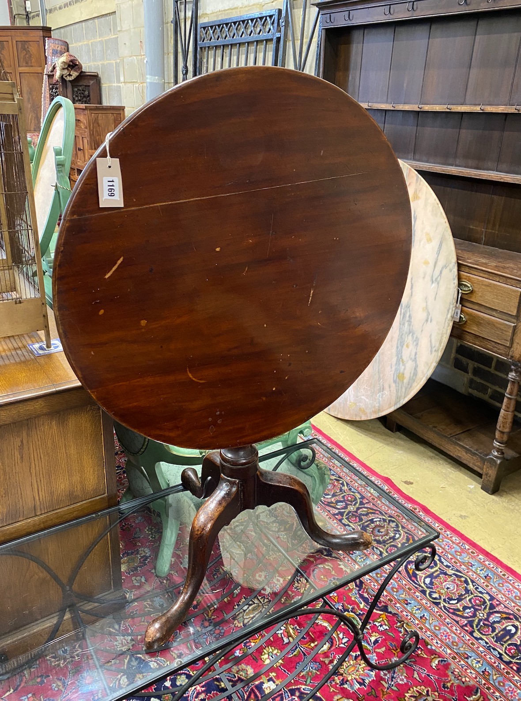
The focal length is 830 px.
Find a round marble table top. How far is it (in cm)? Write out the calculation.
Pixel: (412, 316)
Edges: (381, 415), (436, 196)
Span in the image = √((436 - 381)² + (415 - 196)²) = 226 px
Physical span ≈ 74.8 cm
Distance = focal length × physical span / span in the image = 830 × 74.8 / 226 = 274.7 cm
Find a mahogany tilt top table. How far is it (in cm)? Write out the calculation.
Pixel: (234, 281)
Edges: (158, 642), (272, 71)
Span in the image = √((272 - 158)² + (642 - 71)²) = 582 px
Physical span ≈ 101.3 cm
Distance = focal length × physical span / span in the image = 830 × 101.3 / 582 = 144.5 cm
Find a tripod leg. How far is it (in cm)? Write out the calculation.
Pixel: (196, 559)
Edges: (154, 648), (233, 480)
Span in the image = √((233 - 154)² + (648 - 480)²) = 186 px
Physical span ≈ 37.4 cm
Distance = focal length × physical span / span in the image = 830 × 37.4 / 186 = 166.9 cm
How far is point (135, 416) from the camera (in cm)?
145.7
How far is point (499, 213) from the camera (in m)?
2.794
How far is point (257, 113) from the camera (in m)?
1.375
